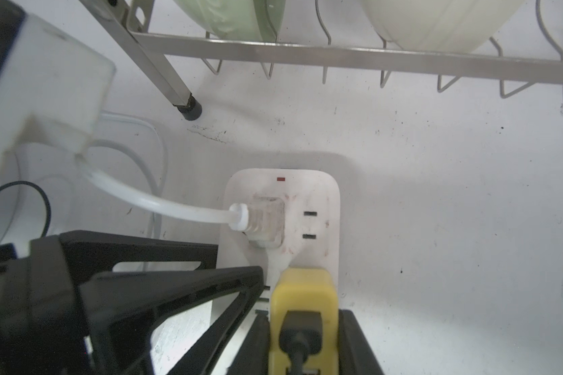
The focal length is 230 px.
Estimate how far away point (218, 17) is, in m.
0.100
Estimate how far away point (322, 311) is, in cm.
7.9
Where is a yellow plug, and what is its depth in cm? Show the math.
Location: (303, 295)
Opposite edges: (269, 325), (338, 325)
Size in pixels = 338 - 269 = 69 px
Actual size ~ 2.4 cm
Distance = focal length * actual size / size in pixels = 230 * 2.4 / 69 = 8.0 cm
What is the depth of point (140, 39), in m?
0.117
